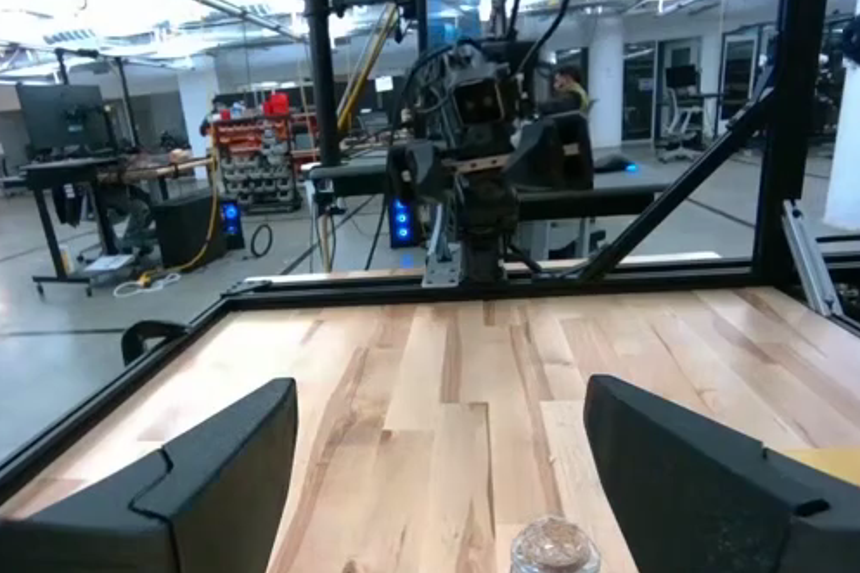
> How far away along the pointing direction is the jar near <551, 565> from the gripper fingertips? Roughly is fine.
About 10 cm.
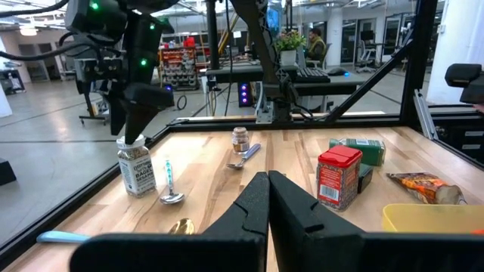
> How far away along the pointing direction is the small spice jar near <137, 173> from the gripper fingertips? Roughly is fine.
About 29 cm.
